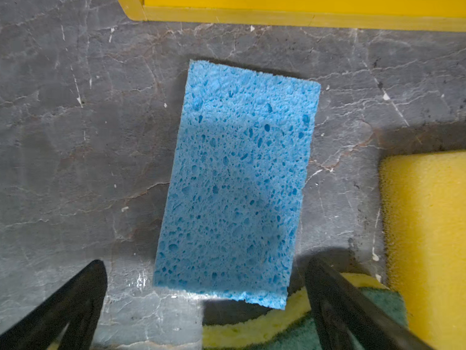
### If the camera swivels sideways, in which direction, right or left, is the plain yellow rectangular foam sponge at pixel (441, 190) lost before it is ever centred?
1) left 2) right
1

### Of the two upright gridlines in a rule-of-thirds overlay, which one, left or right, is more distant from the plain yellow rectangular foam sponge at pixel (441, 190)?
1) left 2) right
1

